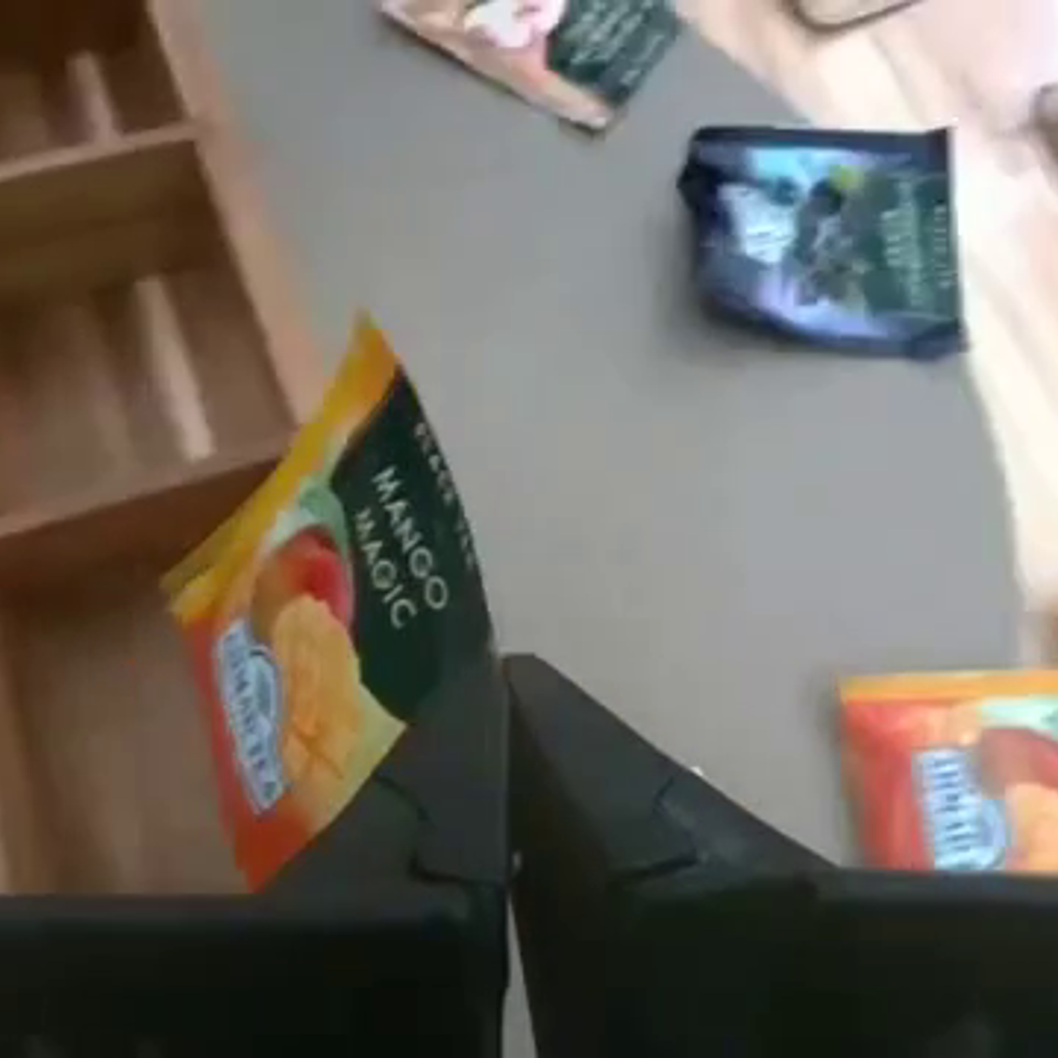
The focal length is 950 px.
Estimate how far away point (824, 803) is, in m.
0.199
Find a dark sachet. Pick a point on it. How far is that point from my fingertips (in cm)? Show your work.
Where the fingertips would meet: at (501, 696), depth ≈ 10.9 cm
Dark sachet: at (824, 248), depth ≈ 24.7 cm
Ahead = object depth - fingertip depth = 24.7 - 10.9 = 13.8 cm
Right of the fingertips ≈ 9.8 cm
Down from the fingertips ≈ -9.3 cm
Straight-line distance = √(ahead² + right² + down²) = √(13.8² + 9.8² + (-9.3)²) = 19.3 cm
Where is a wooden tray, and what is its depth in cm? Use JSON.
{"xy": [86, 357], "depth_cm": 22.0}
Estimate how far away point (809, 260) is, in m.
0.245
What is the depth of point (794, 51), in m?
0.288
